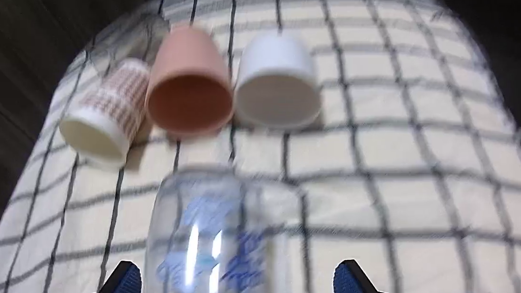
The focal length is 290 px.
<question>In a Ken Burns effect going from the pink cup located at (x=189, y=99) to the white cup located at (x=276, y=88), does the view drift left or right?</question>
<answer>right</answer>
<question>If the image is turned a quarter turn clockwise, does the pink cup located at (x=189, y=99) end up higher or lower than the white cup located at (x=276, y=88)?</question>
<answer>higher</answer>
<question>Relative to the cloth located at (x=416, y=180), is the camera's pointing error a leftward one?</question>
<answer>yes</answer>
